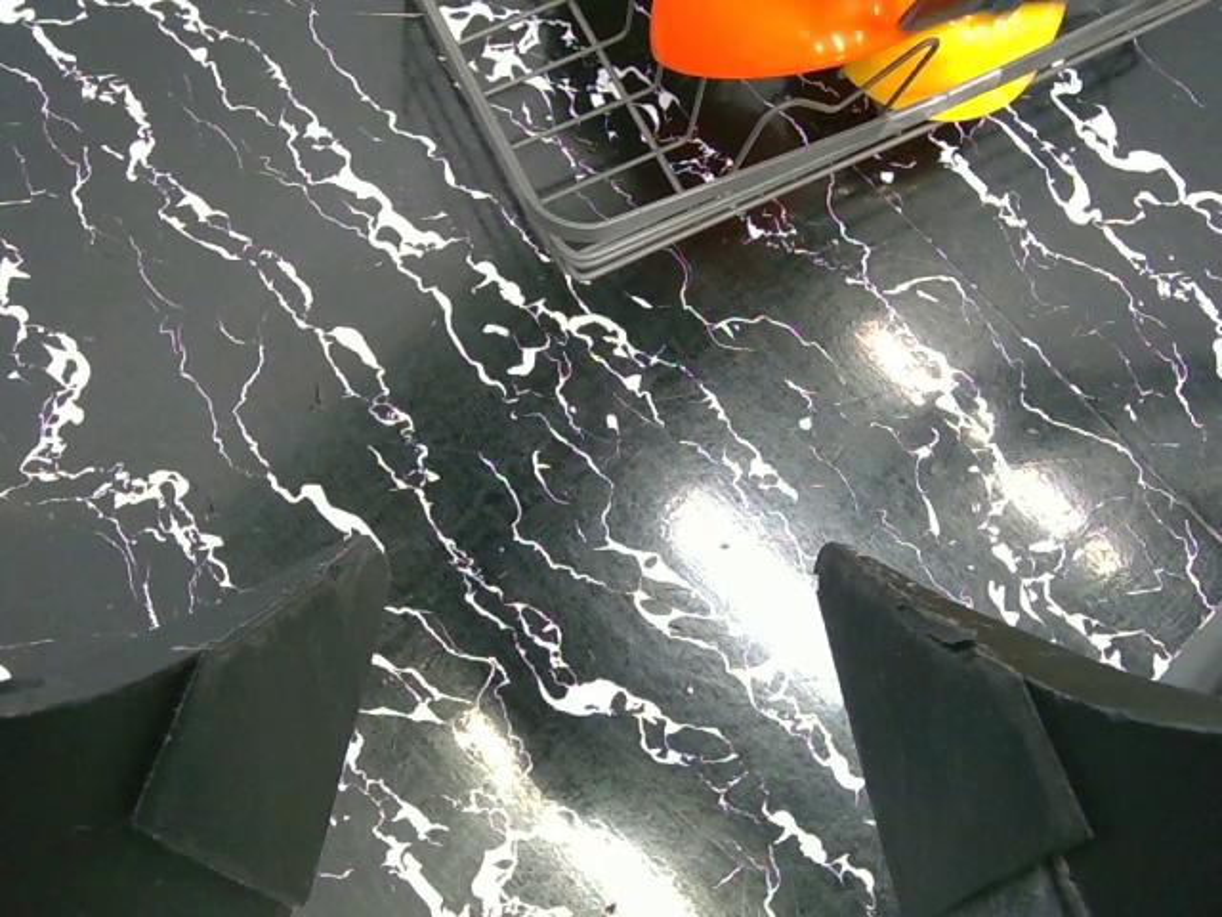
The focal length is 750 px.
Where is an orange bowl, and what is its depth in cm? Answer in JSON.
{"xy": [718, 39], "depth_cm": 26.3}
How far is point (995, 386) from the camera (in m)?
0.356
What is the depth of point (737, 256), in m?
0.358
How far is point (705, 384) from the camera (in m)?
0.346
